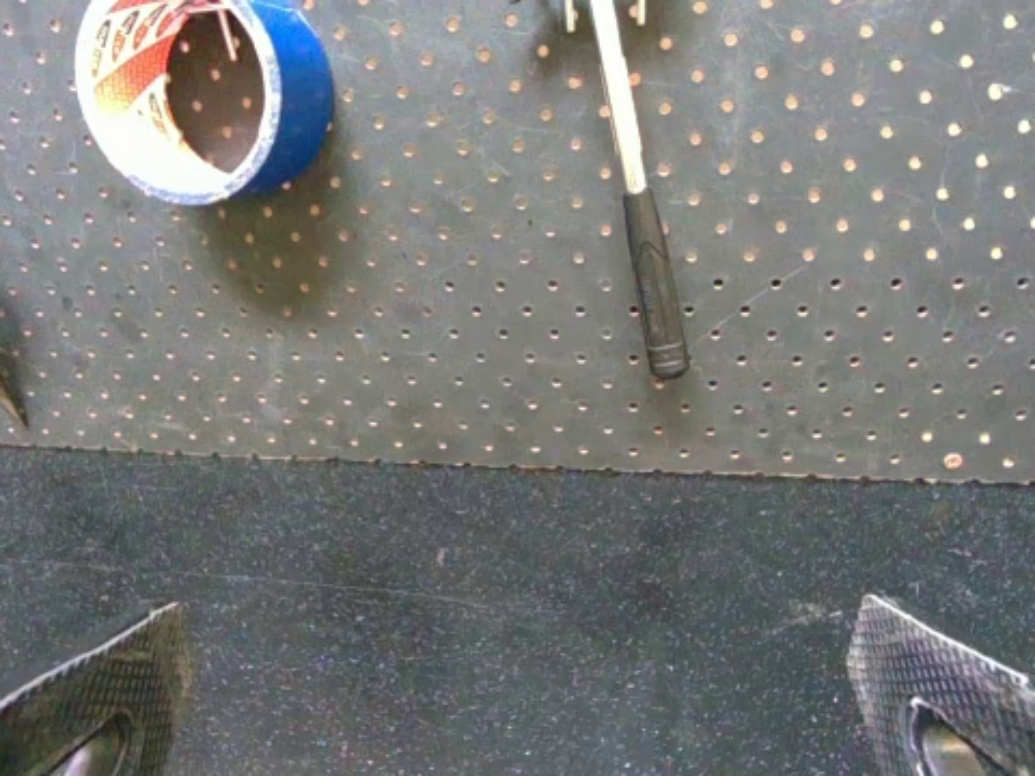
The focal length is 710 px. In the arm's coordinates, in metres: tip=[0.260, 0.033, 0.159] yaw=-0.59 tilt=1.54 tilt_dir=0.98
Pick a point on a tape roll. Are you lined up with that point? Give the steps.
Tape roll: at (130, 35)
Going straight down, the gripper lands: below the picture
Gap right in the picture ≈ -0.166 m
Gap up in the picture ≈ 0.258 m
Picture right, in the arm's axes = (cos(yaw), sin(yaw)) = (cos(-0.59), sin(-0.59)) = (0.831, -0.556)
Picture up, in the arm's axes = (-sin(yaw), cos(yaw)) = (0.556, 0.831)
Move = gap right × picture right + gap up × picture up = -0.166 × (0.831, -0.556) + 0.258 × (0.556, 0.831) = (0.006, 0.307) m
Target = tip + move = (0.260, 0.033) + (0.006, 0.307) = (0.266, 0.340) m
Distance to move = √(0.006² + 0.307²) = 0.307 m
Lined up (within 0.02 m)? 0.307 ≥ 0.02, so no
